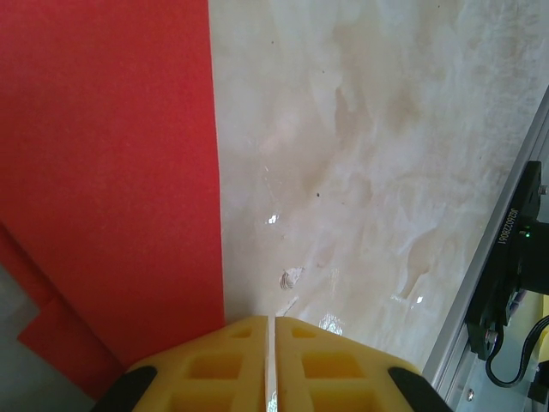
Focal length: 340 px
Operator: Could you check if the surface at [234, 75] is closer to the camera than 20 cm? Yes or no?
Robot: Yes.
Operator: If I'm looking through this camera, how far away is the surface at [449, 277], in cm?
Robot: 21.3 cm.
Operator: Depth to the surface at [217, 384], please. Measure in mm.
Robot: 59 mm.
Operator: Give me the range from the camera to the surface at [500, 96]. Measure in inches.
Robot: 9.3 in.
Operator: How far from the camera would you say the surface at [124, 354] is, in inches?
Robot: 2.7 in.
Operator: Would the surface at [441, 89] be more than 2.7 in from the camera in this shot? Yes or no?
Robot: Yes.
